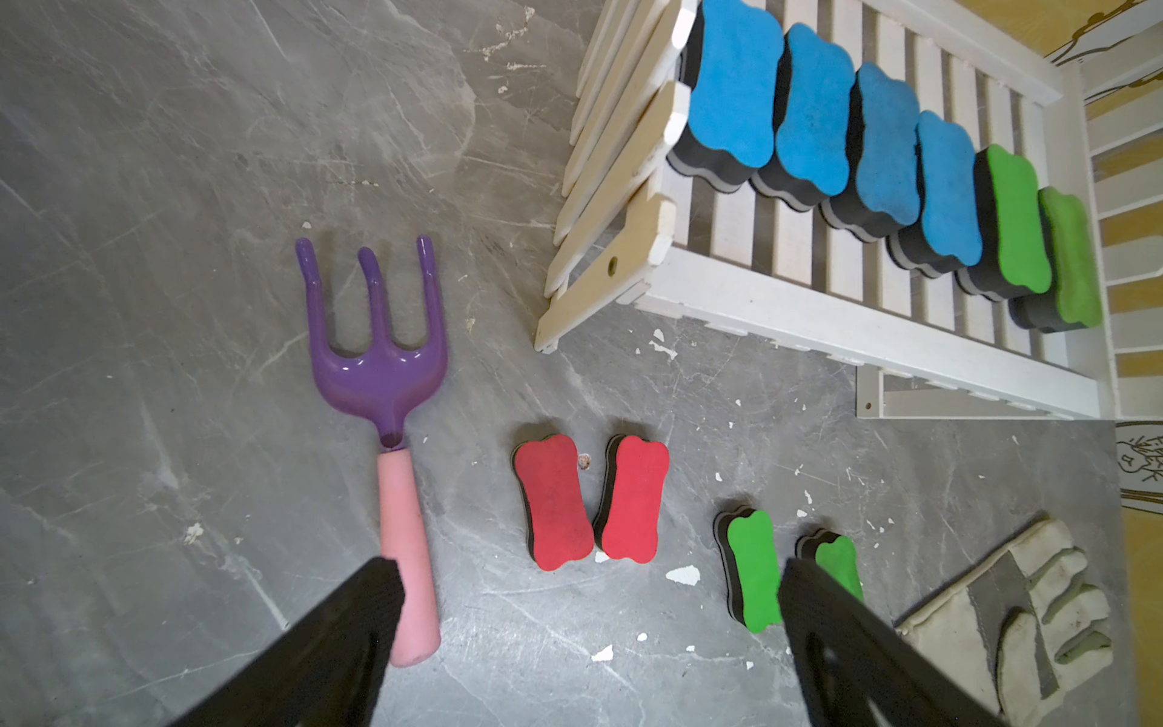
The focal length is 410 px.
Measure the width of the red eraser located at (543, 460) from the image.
I'd estimate 3.4 centimeters.
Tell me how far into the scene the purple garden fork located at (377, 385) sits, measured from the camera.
It's about 23.3 centimeters away.
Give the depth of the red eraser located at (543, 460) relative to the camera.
Roughly 24.5 centimeters.
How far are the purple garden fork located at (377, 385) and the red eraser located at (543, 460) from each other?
About 10.4 centimeters apart.
